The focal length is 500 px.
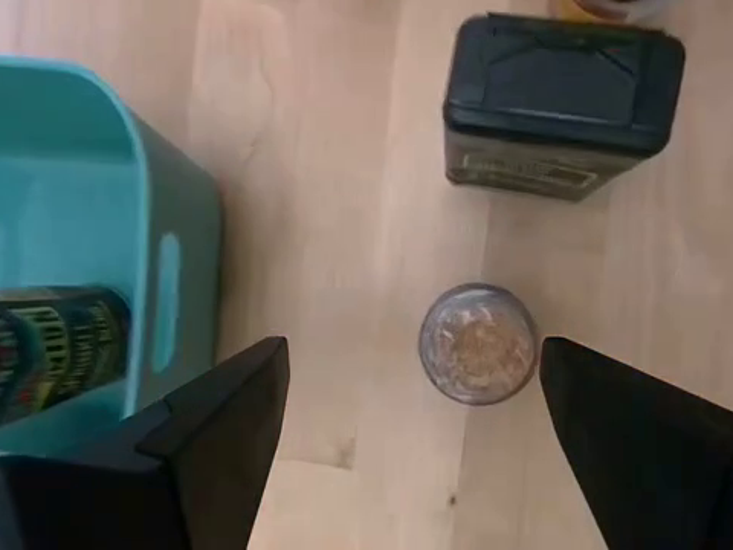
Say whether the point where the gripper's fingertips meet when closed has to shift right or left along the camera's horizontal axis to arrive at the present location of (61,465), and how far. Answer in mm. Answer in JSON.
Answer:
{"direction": "left", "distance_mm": 36}

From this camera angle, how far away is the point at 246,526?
0.082 metres

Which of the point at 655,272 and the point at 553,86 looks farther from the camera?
the point at 655,272

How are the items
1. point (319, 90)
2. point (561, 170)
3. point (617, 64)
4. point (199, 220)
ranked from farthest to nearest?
point (319, 90)
point (199, 220)
point (561, 170)
point (617, 64)

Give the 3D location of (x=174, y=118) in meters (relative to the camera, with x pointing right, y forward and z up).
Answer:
(-0.089, 0.228, 0.072)

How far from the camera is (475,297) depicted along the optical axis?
154mm

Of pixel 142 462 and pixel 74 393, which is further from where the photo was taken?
pixel 74 393

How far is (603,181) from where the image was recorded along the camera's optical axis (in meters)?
0.161

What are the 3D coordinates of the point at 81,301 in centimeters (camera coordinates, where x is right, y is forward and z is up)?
(-11.8, 20.4, -1.1)

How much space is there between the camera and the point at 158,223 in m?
0.155

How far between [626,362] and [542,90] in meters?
0.126

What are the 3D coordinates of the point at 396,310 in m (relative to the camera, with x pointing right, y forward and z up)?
(0.013, 0.213, -0.015)

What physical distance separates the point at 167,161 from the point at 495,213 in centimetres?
12.7

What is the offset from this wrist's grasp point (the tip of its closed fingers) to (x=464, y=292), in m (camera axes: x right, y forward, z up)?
(0.021, 0.049, 0.015)

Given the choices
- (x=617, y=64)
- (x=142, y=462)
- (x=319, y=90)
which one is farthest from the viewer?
(x=319, y=90)

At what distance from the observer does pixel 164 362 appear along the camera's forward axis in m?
0.168

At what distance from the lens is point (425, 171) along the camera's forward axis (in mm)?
210

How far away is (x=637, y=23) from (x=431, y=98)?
0.085 metres

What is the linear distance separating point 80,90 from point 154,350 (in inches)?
3.56

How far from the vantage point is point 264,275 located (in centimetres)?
22.2

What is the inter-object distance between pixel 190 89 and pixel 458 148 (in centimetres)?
14.0

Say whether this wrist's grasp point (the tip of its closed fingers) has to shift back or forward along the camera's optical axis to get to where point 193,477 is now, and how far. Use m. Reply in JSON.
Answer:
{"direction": "back", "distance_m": 0.047}

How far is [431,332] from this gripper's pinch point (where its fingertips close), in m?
0.051

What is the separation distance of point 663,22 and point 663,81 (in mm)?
101

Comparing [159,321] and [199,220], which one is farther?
[199,220]

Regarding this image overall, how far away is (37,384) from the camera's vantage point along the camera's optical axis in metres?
0.177

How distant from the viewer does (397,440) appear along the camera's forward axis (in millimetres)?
214
